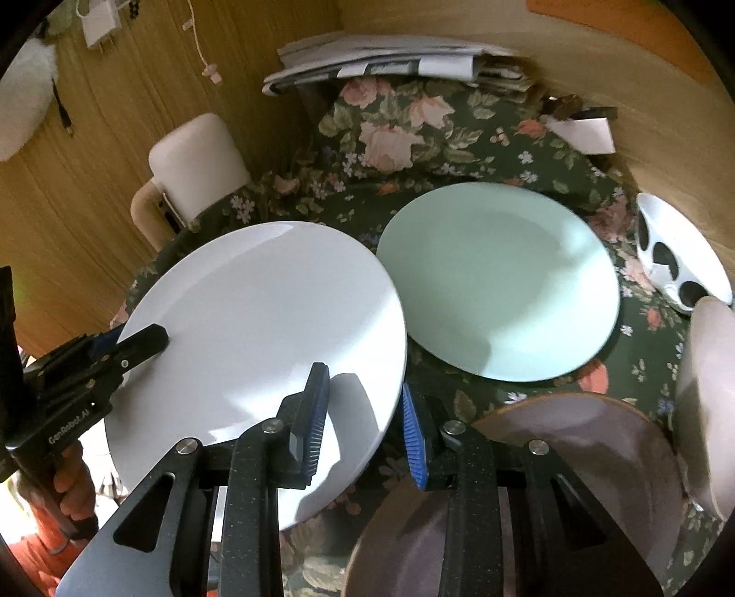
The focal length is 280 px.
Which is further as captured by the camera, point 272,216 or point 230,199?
point 272,216

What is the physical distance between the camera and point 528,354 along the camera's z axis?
0.477 ft

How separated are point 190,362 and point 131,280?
180 millimetres

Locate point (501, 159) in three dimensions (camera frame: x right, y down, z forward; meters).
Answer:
(0.114, -0.118, 0.188)

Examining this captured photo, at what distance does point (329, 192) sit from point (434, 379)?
0.747ft

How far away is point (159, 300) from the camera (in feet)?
0.590

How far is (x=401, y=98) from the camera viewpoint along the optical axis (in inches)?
7.42

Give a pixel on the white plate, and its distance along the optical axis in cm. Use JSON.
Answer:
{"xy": [257, 330], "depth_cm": 16.7}

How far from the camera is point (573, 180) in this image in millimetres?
170

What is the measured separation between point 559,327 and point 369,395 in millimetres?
132

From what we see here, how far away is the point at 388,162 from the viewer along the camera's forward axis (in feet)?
0.781

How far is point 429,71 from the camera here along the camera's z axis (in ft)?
0.483

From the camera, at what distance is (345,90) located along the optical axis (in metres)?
0.202

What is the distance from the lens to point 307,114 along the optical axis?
0.988ft

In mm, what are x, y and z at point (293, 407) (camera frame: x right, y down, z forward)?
(-23, 35, 90)

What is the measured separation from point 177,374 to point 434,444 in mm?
168

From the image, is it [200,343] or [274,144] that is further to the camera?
[274,144]

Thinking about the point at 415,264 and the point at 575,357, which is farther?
the point at 415,264
